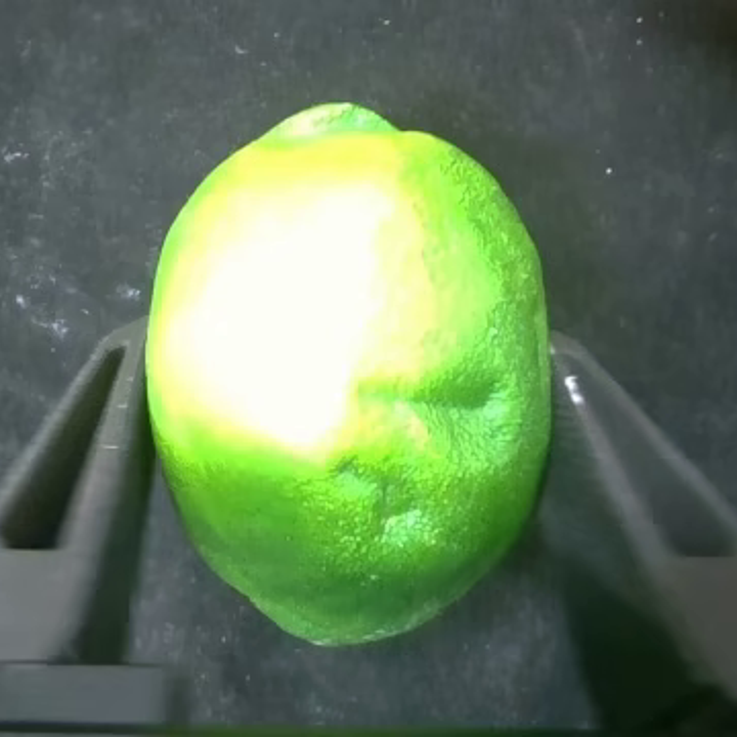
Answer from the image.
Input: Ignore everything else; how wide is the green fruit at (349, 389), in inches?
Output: Approximately 2.4 in.
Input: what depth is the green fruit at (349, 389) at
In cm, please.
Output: 8.4 cm.
